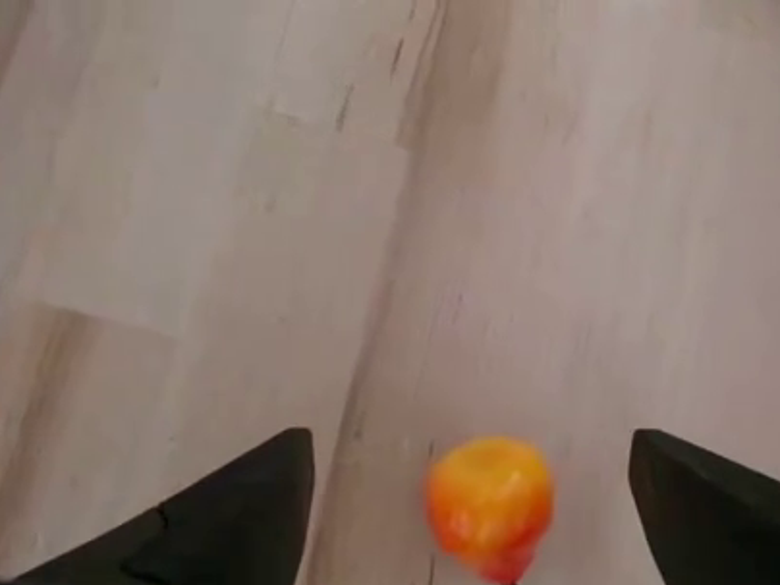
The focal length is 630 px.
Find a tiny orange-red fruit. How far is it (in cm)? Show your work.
Location: (491, 506)
Endpoints: (428, 519), (542, 535)
Size in the image = sqrt((542 - 428)^2 + (535 - 519)^2) = 115 px
Real size ≈ 2.6 cm
Distance = focal length * real size / size in the image = 630 * 2.6 / 115 = 14.2 cm
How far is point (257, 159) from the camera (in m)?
0.17
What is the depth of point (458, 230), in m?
0.17
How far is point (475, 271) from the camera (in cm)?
16.7
